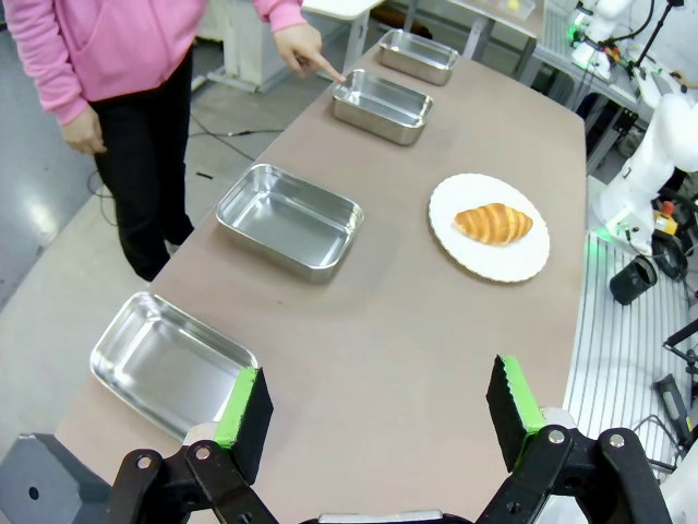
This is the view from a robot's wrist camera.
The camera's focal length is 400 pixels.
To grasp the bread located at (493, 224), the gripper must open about 6.8 centimeters.
